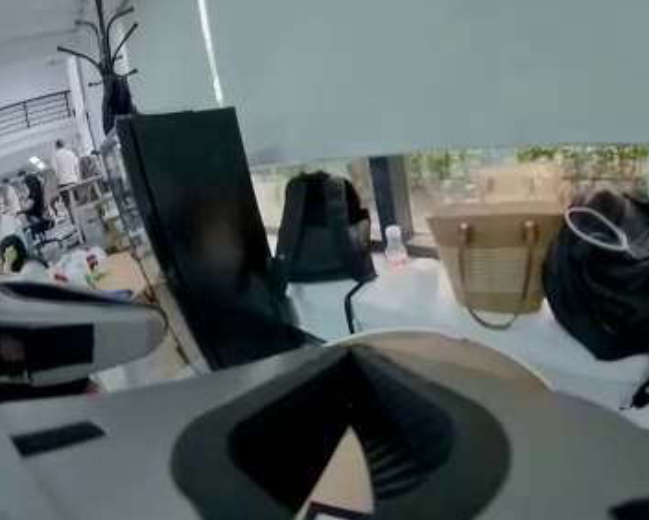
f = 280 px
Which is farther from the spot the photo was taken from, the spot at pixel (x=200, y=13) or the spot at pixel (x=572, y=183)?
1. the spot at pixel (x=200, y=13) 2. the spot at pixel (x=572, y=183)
1.
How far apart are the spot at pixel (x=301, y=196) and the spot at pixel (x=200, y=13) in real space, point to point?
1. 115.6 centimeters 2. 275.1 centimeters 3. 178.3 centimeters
1.
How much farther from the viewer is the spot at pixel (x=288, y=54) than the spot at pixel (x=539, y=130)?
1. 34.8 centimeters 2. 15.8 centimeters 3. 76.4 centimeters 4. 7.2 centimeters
1.
